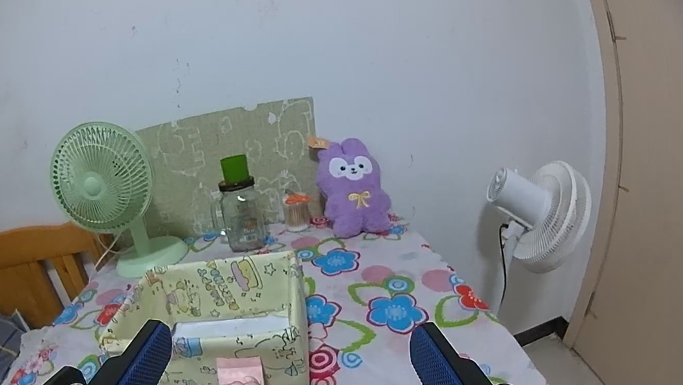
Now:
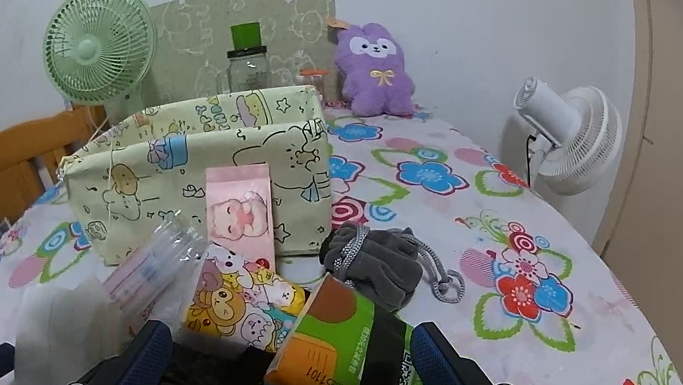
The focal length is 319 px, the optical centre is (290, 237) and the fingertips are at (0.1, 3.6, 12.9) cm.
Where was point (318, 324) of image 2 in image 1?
out of view
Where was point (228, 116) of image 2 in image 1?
[225, 278]
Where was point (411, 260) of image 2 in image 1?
out of view
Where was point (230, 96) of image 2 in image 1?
[225, 262]
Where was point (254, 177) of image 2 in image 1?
[250, 365]
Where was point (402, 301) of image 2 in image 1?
out of view
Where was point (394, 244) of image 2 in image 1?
out of view
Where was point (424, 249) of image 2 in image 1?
out of view
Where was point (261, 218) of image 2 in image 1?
out of view
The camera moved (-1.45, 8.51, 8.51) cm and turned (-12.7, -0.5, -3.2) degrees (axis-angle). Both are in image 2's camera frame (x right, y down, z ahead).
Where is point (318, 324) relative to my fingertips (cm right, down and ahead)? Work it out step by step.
Same point in image 1: out of view, so can't triangulate
Depth ≈ 11.9 cm
Right of the camera = (x - centre x) · depth / focal length = (318 - 290) · 11.9 / 319 = 1.0 cm
Down from the camera = (y - centre y) · depth / focal length = (324 - 237) · 11.9 / 319 = 3.2 cm
Offset = (right, down, depth) - fingertips = (1.0, 3.2, 11.9) - (0.1, 3.6, 12.9) = (0.9, -0.4, -1.0) cm
Between the fingers? yes
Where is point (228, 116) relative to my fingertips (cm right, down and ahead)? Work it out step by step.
Same point in image 1: (225, 278)
Lens distortion: too large to triangulate
Depth ≈ 31.1 cm
Right of the camera ≈ -6.5 cm
Down from the camera ≈ -12.6 cm
Offset = (right, down, depth) - fingertips = (-6.5, -12.6, 31.1) - (0.1, 3.6, 12.9) = (-6.6, -16.2, 18.2) cm
Between the fingers? no
